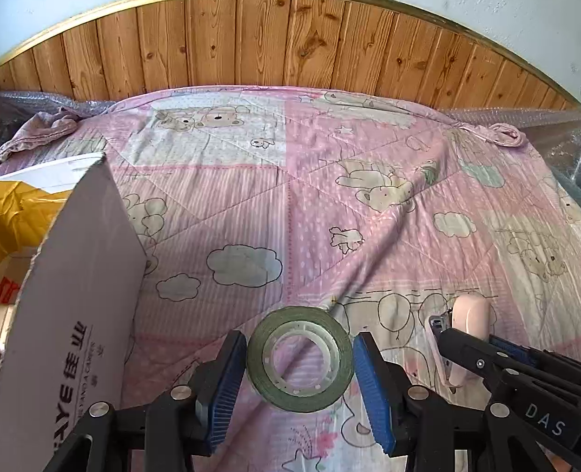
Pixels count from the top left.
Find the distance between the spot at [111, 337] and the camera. 6.5 in
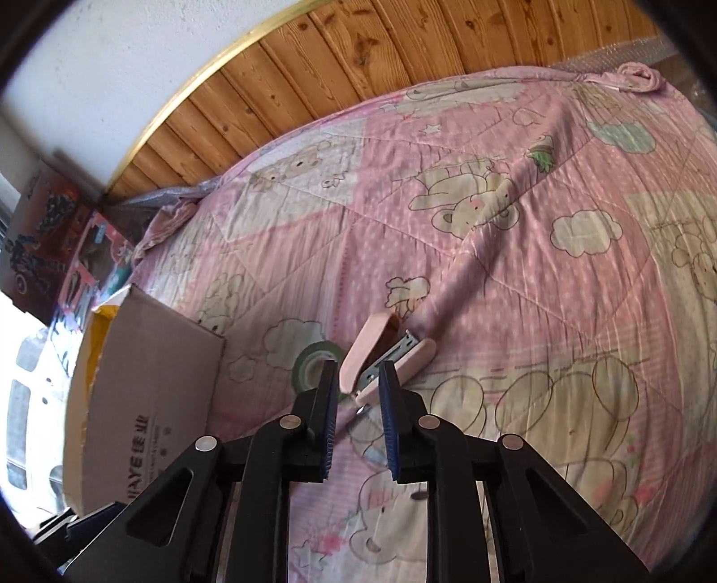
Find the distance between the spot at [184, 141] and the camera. 17.6 in
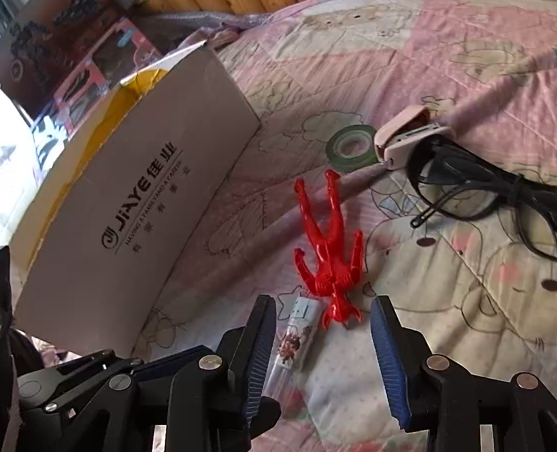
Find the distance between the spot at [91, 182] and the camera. 8.2 in
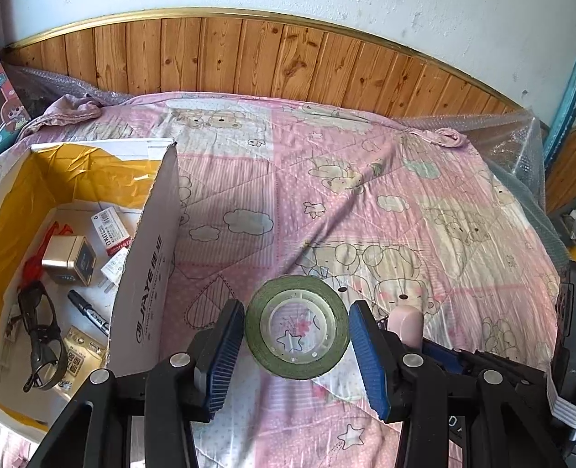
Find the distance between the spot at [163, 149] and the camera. 11.3 in
